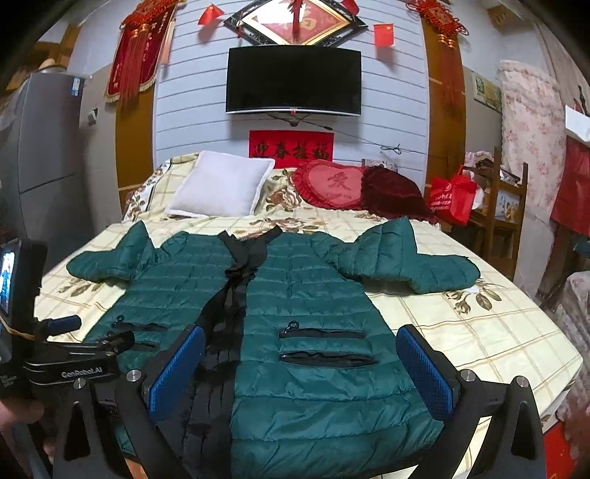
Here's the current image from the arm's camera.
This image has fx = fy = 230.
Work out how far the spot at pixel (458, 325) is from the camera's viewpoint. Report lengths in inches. The depth is 11.7 in.
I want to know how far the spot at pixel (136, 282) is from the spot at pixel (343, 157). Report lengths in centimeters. About 116.6 cm, straight-line.
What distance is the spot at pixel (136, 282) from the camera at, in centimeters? About 35.5 cm.
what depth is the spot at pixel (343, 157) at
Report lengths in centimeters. That's 116.5 cm.
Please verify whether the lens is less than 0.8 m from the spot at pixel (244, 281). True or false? true
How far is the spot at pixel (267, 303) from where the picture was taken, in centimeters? Around 31.0 cm.
